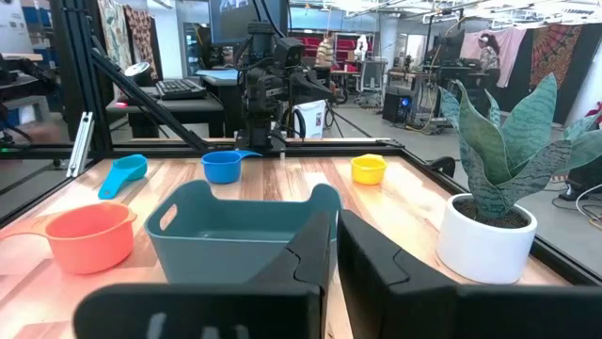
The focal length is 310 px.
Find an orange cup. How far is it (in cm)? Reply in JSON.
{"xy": [95, 253], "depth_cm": 33.4}
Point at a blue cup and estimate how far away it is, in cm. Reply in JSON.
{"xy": [220, 161], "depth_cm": 62.9}
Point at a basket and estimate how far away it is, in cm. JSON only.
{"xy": [218, 243], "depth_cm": 28.1}
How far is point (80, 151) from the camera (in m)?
0.618
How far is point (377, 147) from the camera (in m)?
0.834
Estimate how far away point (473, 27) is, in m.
4.084
